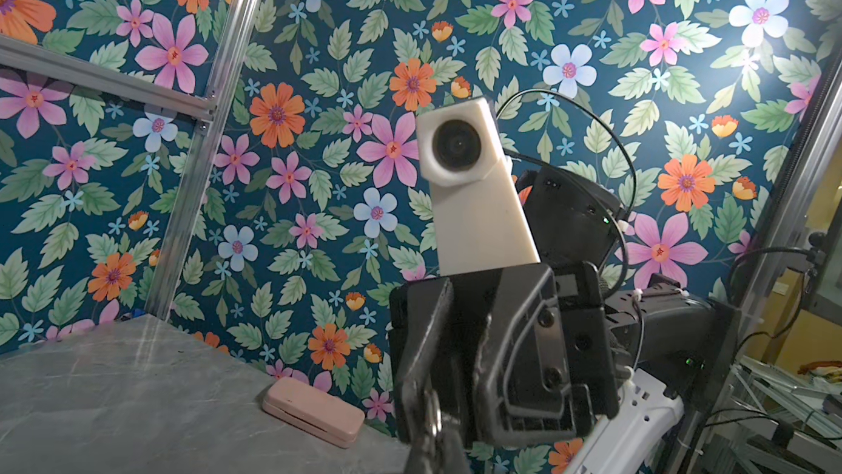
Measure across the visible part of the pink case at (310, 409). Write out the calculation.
Real size ~ 16.2 cm
Opposite edges: (269, 390), (359, 432)
Apparent size = sqrt((359 - 269)**2 + (432 - 390)**2) = 99 px
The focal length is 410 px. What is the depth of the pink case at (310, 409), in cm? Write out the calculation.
Depth = focal length * real size / apparent size = 410 * 16.2 / 99 = 67.1 cm
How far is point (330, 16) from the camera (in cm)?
77.8
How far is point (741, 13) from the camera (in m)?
0.659
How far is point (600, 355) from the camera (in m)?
0.188
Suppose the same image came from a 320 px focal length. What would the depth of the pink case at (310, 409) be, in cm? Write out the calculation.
Depth = focal length * real size / apparent size = 320 * 16.2 / 99 = 52.4 cm
